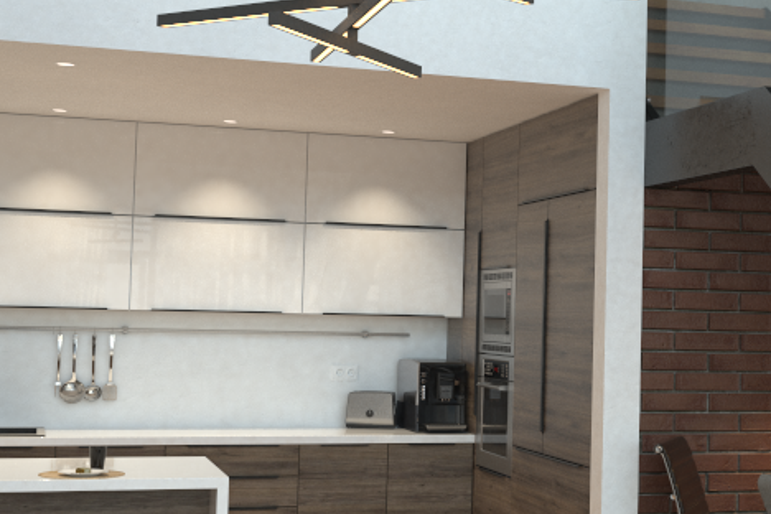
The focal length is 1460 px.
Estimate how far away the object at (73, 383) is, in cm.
745.6
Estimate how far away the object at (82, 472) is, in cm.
531.4
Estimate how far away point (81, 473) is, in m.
5.352
